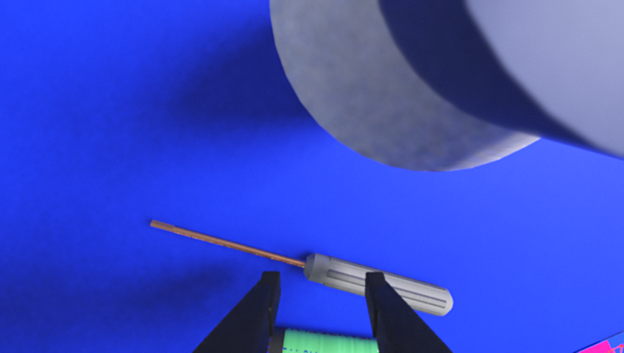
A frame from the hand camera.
From this vantage point, how far off is the screwdriver seen at <340, 273>? In inches, please.
The screwdriver seen at <340, 273> sits about 5.7in away.
I want to know how far pixel <191, 247> is from the camera. In inches, please.
Close to 6.2in.
What depth would a depth sensor at the camera report for the battery seen at <318, 342>? In inches, please.
Depth: 6.1in.
In this picture, how far from the camera is the bottle seen at <466, 65>? In inches, please.
The bottle seen at <466, 65> sits about 0.6in away.
How far into the scene is pixel <312, 215>, counting from the camera? In inches, please.
The camera is 5.9in from pixel <312, 215>.
Which sits in front relative to the camera, pixel <195, 47> or pixel <165, 254>?
Pixel <195, 47> is nearer the lens.
Which is farther out, pixel <575, 310> or pixel <146, 15>?
Farther: pixel <575, 310>
Give the 3D distance separating pixel <312, 215> and the battery seen at <318, 342>. In inches, please.
That's roughly 2.4in.
